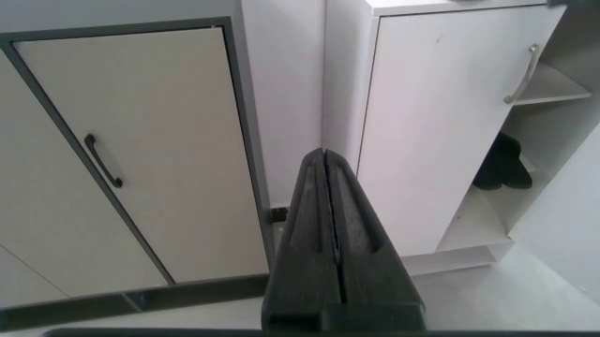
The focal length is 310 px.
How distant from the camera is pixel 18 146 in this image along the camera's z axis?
0.439 metres

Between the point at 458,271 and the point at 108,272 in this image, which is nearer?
the point at 108,272

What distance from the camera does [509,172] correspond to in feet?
2.324

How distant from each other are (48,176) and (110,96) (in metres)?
0.188

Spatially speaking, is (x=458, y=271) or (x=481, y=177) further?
(x=458, y=271)

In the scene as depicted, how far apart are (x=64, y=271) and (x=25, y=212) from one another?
0.655 feet

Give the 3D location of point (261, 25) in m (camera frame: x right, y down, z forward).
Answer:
(-0.080, -0.305, 0.631)

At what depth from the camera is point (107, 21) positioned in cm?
38.3

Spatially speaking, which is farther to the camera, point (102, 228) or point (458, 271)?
point (458, 271)

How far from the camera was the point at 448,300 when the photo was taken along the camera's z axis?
0.863 meters

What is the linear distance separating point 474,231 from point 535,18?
601 mm

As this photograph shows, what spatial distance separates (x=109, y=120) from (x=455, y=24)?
0.501m

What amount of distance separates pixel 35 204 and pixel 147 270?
0.868ft

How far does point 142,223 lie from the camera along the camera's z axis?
586 mm

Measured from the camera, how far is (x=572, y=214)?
674 millimetres

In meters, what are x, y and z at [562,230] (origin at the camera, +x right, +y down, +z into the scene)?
(0.610, 0.136, 0.704)

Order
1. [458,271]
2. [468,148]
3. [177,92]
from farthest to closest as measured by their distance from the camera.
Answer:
[458,271]
[468,148]
[177,92]

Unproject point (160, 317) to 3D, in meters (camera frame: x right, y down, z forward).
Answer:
(-0.385, 0.403, 0.839)

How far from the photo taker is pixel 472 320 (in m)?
0.825

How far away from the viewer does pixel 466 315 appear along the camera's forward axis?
0.834m

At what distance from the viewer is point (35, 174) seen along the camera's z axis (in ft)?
1.555

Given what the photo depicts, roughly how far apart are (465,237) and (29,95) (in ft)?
3.181

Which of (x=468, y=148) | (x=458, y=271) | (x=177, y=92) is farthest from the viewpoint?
(x=458, y=271)
